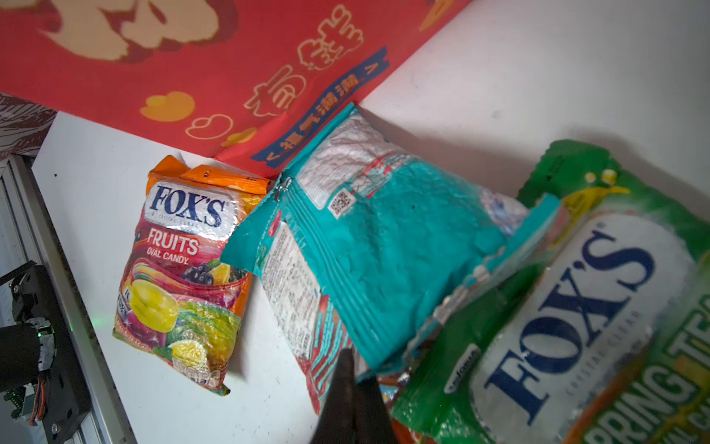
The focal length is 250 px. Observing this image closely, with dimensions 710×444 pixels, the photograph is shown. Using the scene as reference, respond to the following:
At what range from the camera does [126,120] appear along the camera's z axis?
0.317ft

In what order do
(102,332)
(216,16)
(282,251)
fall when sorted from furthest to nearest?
(102,332)
(282,251)
(216,16)

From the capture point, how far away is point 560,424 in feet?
0.31

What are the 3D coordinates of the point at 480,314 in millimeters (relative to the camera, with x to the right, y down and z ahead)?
(56, 40, 110)

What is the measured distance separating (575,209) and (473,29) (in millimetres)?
113

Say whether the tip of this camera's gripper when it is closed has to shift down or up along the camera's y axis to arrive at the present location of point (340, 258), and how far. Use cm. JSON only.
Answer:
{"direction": "up", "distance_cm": 3.4}

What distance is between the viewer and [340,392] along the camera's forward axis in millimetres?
71

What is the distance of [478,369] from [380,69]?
158 mm

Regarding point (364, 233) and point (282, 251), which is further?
point (282, 251)

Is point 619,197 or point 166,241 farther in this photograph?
point 166,241

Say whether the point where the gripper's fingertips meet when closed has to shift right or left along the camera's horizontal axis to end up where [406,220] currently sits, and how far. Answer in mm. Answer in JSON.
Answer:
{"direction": "right", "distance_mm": 23}

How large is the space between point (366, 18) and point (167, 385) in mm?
306

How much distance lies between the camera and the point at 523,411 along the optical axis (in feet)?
0.32

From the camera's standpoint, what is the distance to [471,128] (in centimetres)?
14.5

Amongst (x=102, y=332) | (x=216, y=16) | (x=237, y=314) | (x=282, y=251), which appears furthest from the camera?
(x=102, y=332)

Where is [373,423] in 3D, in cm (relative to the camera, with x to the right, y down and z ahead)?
(0.5, 4.7, 6.1)

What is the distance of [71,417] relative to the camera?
0.26 meters

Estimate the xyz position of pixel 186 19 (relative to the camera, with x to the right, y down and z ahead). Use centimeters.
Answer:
(-5.3, -5.9, 7.8)

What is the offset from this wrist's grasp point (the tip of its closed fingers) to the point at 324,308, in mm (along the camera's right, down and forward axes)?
(-12, -13, 16)

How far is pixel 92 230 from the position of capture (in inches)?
11.43

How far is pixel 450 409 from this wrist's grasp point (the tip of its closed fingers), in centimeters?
5.1

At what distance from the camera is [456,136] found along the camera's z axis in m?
0.15

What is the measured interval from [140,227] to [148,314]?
6.1 cm

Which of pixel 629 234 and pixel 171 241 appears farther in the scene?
pixel 171 241

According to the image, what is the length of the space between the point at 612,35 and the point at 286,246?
19.4cm

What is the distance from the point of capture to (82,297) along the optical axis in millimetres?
289

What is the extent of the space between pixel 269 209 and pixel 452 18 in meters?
0.16
